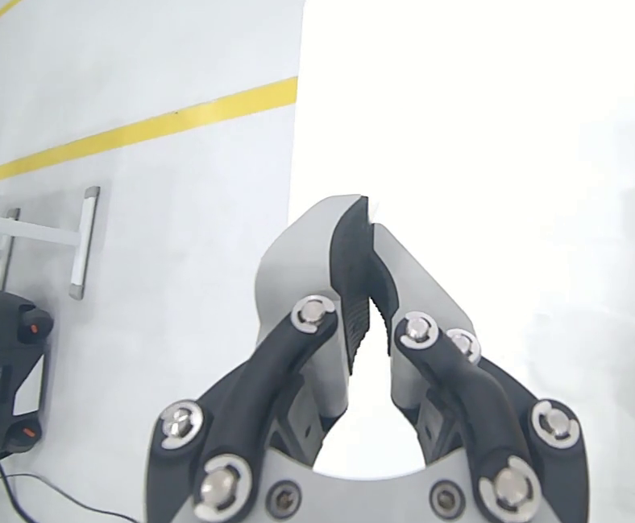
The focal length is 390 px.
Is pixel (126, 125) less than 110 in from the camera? Yes
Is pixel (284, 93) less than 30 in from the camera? No
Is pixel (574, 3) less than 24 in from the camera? Yes
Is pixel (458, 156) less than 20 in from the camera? Yes
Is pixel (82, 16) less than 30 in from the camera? No
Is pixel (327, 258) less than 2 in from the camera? No
